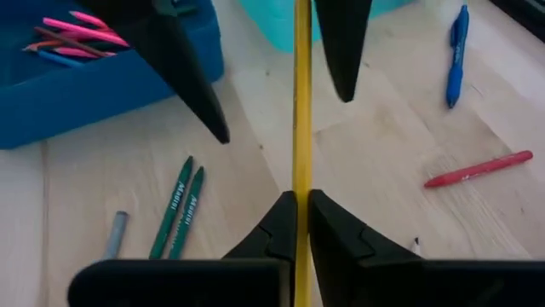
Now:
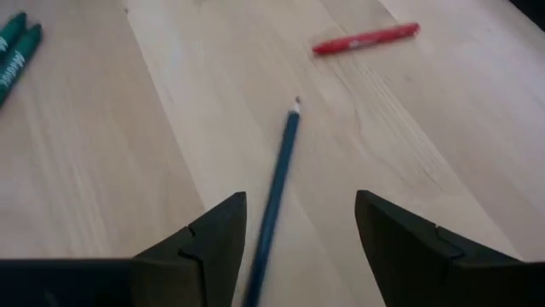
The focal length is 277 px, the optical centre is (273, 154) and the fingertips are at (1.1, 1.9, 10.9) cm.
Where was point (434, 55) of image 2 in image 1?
out of view
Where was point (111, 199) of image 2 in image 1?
out of view
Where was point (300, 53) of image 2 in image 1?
[412, 187]
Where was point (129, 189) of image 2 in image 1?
out of view
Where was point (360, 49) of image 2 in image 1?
[470, 178]
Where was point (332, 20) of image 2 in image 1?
[439, 147]
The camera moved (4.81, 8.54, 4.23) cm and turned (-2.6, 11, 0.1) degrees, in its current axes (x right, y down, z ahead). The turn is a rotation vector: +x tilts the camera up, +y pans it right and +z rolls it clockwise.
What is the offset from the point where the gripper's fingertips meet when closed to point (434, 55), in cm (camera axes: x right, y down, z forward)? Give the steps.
Match in image 1: out of view, so can't triangulate
Depth by eye ~ 20.4 cm
Right of the camera ~ 12.0 cm
Down from the camera ~ -7.4 cm
From the fingertips = (right, down, depth) - fingertips = (12.0, -7.4, 20.4) - (1.1, 1.9, 10.9) = (10.9, -9.3, 9.5) cm
Between the fingers? no
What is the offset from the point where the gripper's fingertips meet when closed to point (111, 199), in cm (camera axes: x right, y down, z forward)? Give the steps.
Match in image 1: out of view, so can't triangulate
Depth by eye ~ 14.0 cm
Right of the camera = (x - centre x) * depth / focal length = (111 - 273) * 14.0 / 277 = -8.2 cm
Down from the camera = (y - centre y) * depth / focal length = (199 - 154) * 14.0 / 277 = 2.3 cm
From the fingertips = (right, down, depth) - fingertips = (-8.2, 2.3, 14.0) - (1.1, 1.9, 10.9) = (-9.3, 0.4, 3.1) cm
Between the fingers? no
